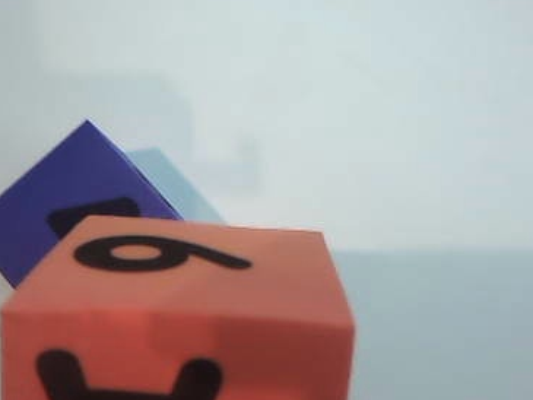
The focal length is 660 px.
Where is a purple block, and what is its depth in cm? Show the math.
Pixel: (86, 175)
Edges: (6, 278), (135, 166)
Size in the image = √((135 - 6)² + (278 - 166)²) = 171 px
Real size ≈ 5.1 cm
Distance = focal length × real size / size in the image = 660 × 5.1 / 171 = 19.7 cm
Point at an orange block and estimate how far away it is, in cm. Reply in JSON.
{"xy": [177, 351], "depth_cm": 9.1}
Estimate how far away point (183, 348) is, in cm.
9.1
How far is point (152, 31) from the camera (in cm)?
25.8
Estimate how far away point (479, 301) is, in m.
0.24
